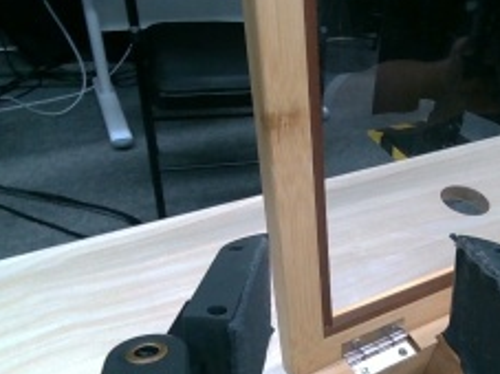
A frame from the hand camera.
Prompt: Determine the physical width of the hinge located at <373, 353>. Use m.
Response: roughly 0.018 m

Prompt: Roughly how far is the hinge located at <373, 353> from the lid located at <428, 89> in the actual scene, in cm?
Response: roughly 12.8 cm

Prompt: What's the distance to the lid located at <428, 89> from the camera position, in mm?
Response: roughly 215 mm

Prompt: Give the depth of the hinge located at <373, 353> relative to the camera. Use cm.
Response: roughly 23.9 cm

